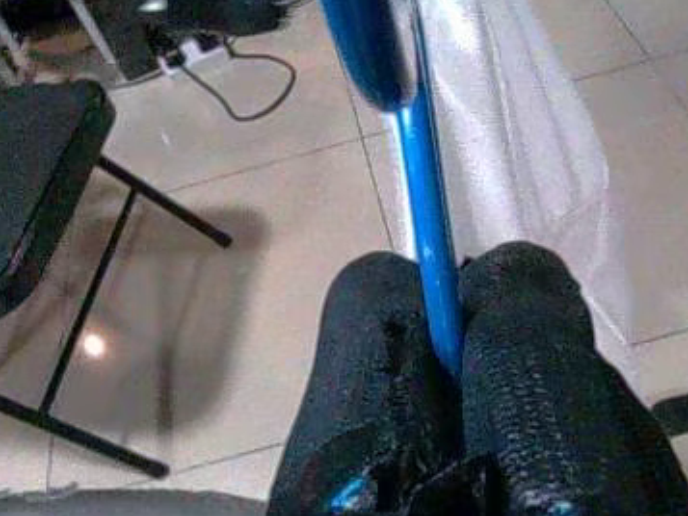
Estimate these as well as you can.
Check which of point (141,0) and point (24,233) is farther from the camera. Point (24,233)
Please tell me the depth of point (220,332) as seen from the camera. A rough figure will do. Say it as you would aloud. One thousand two hundred forty-seven millimetres
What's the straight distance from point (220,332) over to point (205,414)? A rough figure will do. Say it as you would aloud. One hundred thirty-seven millimetres
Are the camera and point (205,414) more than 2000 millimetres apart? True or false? False
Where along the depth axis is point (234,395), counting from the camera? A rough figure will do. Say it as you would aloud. One thousand one hundred seventy-five millimetres
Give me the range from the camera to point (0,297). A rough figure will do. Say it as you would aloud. Nine hundred twenty-four millimetres
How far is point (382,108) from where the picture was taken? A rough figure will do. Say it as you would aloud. Sixty-seven millimetres
